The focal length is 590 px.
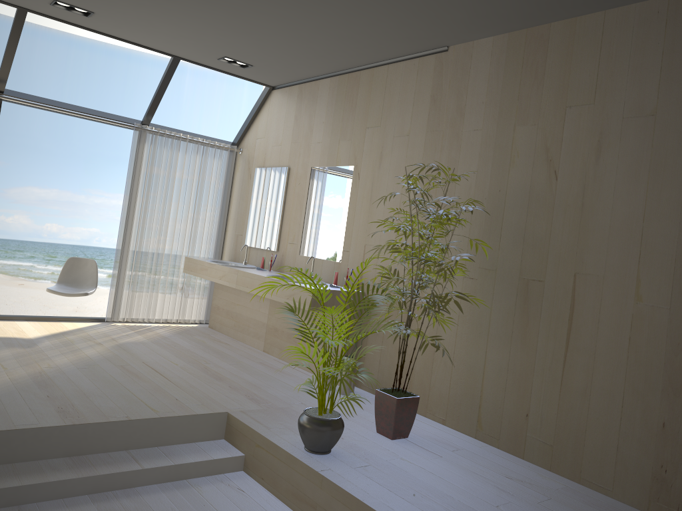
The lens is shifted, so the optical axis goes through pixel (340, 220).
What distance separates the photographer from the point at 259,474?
3.36 metres

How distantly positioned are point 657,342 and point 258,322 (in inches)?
148

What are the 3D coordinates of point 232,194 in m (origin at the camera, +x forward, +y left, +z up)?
(6.93, 1.28, 0.30)

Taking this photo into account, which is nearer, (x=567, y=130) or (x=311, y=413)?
(x=311, y=413)

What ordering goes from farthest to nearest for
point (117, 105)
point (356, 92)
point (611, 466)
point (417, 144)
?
point (117, 105)
point (356, 92)
point (417, 144)
point (611, 466)

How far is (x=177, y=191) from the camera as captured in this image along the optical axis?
6.45 m

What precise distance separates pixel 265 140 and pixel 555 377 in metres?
4.08

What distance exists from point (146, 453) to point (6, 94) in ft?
12.6

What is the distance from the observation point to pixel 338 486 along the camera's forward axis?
2.83 meters

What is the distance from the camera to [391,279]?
361cm

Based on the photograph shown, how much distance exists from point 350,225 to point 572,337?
7.29ft

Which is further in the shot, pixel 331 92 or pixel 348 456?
pixel 331 92

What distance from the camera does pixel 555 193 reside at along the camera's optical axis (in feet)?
12.0

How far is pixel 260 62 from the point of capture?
5.61 m

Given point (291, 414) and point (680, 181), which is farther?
point (291, 414)

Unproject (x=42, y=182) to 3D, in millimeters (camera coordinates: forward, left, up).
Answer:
(14910, 7537, 950)

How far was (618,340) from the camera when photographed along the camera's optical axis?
3231 millimetres

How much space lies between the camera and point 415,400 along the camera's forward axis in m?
3.68

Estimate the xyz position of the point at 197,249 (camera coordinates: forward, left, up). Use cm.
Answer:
(665, 162, -33)

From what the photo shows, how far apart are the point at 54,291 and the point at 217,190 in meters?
2.10

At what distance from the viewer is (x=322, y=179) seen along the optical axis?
5.58 m

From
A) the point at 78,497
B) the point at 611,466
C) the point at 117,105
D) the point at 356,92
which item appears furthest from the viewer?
the point at 117,105

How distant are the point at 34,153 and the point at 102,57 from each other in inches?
120
